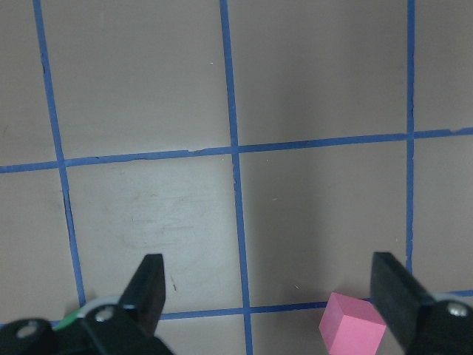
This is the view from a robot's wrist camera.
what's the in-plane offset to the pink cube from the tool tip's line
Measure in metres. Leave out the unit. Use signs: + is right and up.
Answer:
(+0.125, -0.212)
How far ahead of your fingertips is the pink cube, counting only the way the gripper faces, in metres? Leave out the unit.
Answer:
0.252
